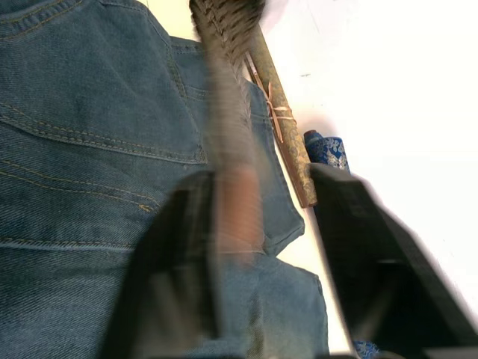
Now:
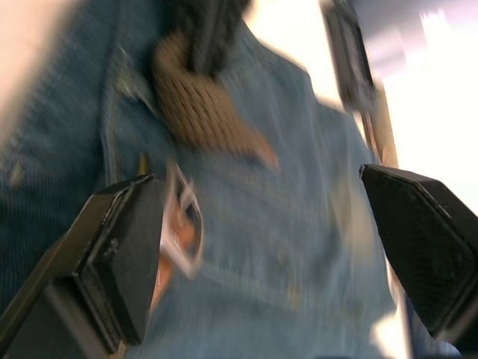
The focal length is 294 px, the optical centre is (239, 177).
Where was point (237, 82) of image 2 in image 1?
[36, 22]
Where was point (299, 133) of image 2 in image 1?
[149, 76]
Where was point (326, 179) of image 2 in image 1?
[195, 119]
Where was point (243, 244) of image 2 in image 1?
[81, 200]
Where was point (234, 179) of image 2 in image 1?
[52, 133]
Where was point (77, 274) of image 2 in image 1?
on the gripper
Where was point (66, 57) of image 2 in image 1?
out of view
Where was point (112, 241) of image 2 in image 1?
on the gripper
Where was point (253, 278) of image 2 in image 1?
[103, 233]
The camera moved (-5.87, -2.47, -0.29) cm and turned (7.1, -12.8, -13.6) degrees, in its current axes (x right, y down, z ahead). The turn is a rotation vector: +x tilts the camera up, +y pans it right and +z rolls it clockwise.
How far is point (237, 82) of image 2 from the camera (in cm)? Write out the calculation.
Same point in image 1: (36, 22)
Lens distortion: small
With the camera's turn undone = (36, 22) rotated by (-7.1, 12.8, 13.6) degrees = (159, 49)
Shift in x = 159 − 237 = -78 px
Pixels from centre = 159 − 239 = -80 px
Depth = (focal length × move right − pixels from centre × move ahead) ÷ shift = (294 × (-5.87) − (-80) × (-0.29)) ÷ (-78) = (-1725.78 − 23.2) ÷ (-78) = -1748.98 ÷ (-78) = 22.4 cm
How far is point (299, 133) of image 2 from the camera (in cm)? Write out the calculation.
Same point in image 1: (149, 76)
Lens distortion: small
With the camera's turn undone = (149, 76) rotated by (-7.1, 12.8, 13.6) degrees = (239, 108)
Shift in x = 239 − 299 = -60 px
Pixels from centre = 239 − 239 = 0 px
Depth = (focal length × move right − pixels from centre × move ahead) ÷ shift = (294 × (-5.87) − 0 × (-0.29)) ÷ (-60) = (-1725.78 − 0) ÷ (-60) = -1725.78 ÷ (-60) = 28.8 cm
